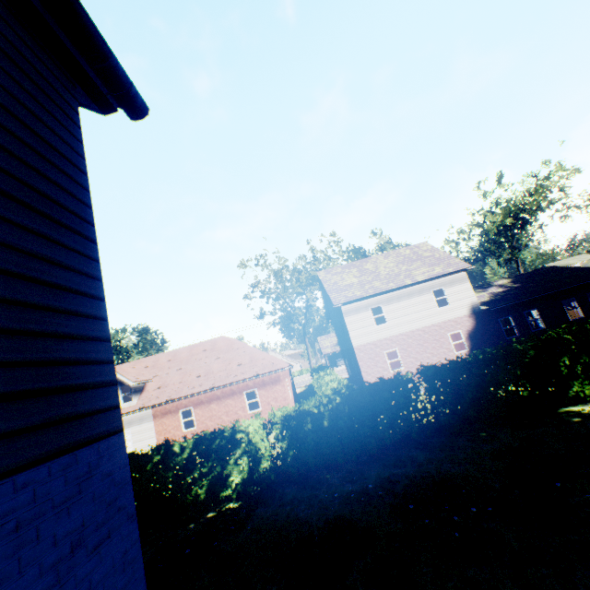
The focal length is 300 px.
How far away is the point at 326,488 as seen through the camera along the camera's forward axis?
846 centimetres

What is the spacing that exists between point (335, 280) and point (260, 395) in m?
11.7

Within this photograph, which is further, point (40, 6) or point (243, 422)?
point (243, 422)

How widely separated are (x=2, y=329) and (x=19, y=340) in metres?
0.10

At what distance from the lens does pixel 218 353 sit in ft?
85.1

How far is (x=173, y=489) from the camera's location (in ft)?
29.4

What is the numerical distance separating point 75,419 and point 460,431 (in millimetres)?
10349

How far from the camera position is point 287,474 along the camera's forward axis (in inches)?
384

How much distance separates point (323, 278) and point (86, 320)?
2585cm

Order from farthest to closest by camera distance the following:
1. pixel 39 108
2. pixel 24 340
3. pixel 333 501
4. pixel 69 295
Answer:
pixel 333 501, pixel 39 108, pixel 69 295, pixel 24 340

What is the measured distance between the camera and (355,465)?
951 centimetres

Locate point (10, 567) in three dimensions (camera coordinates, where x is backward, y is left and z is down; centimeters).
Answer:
(-125, 120, 115)

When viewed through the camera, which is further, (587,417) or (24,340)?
(587,417)

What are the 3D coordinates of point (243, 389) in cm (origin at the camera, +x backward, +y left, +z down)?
(-2230, 387, 714)

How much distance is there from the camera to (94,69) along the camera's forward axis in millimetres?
2797

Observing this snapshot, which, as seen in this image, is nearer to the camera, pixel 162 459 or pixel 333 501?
pixel 333 501

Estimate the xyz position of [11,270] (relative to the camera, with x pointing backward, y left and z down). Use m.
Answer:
(-1.63, 1.57, -0.14)

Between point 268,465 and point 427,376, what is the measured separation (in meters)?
6.25

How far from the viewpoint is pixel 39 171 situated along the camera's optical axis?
2047 millimetres

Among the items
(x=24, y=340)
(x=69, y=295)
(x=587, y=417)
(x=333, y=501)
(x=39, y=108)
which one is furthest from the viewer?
(x=587, y=417)

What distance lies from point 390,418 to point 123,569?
930cm

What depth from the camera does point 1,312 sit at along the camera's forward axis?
151 cm

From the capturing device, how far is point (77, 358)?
1923 millimetres
